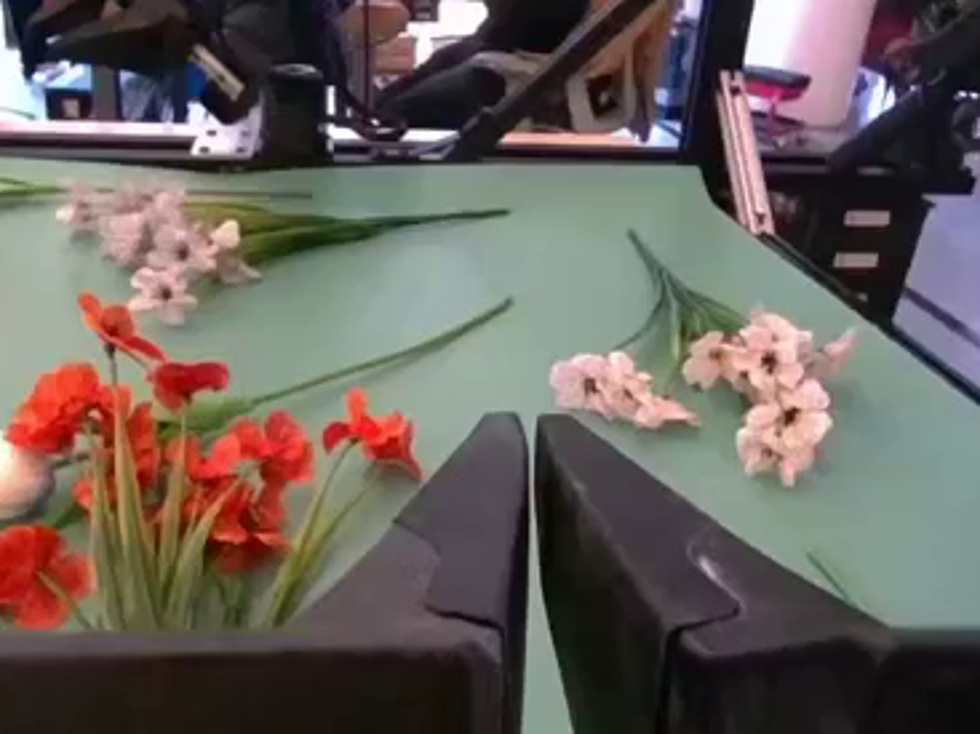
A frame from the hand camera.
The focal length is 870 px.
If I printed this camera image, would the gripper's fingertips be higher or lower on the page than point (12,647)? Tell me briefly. In the camera image, the gripper's fingertips appear higher than point (12,647).
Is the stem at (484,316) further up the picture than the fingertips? Yes.
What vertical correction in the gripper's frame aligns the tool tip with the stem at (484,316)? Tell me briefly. Move the gripper 12.4cm down.
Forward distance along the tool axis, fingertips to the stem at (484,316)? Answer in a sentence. The approach-axis offset between the TCP and the stem at (484,316) is 38.2cm.
